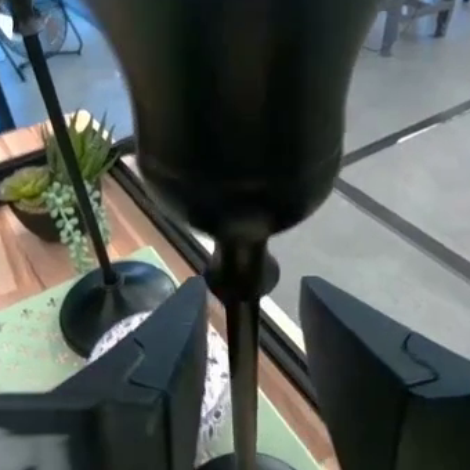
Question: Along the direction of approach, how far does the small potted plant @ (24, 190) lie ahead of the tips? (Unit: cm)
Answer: 35.4 cm.

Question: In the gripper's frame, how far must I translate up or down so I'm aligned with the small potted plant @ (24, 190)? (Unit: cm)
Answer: Down by 7.4 cm.

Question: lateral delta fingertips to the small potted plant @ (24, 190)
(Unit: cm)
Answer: Left by 21.5 cm.

